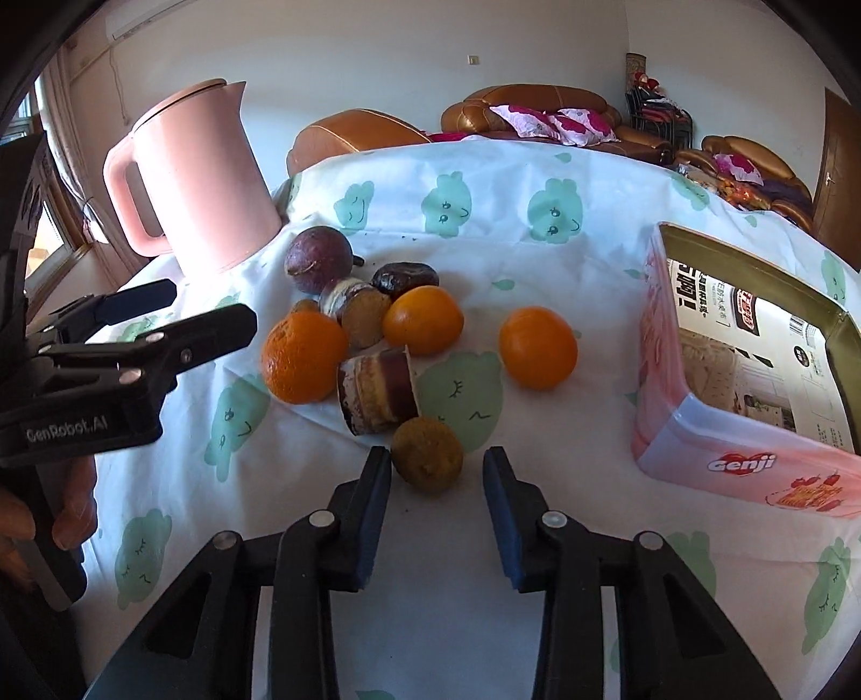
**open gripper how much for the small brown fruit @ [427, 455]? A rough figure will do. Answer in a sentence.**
The small brown fruit @ [427, 455] has a width of 29 mm.

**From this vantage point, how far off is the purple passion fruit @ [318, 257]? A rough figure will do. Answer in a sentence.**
In camera coordinates, the purple passion fruit @ [318, 257] has a depth of 193 mm.

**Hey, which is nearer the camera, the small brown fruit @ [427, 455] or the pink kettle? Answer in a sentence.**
Of the small brown fruit @ [427, 455] and the pink kettle, nearest the camera position is the small brown fruit.

